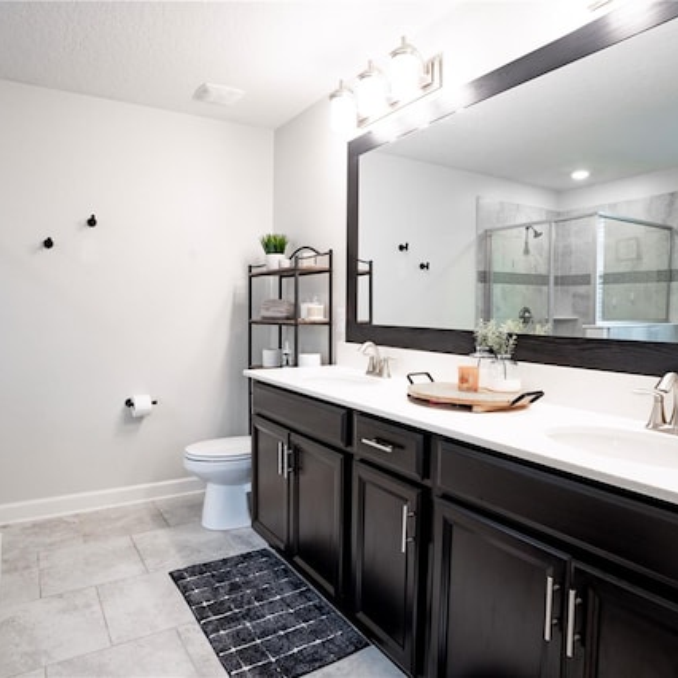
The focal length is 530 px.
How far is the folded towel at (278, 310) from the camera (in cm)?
308.4
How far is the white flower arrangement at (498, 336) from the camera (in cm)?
193.2
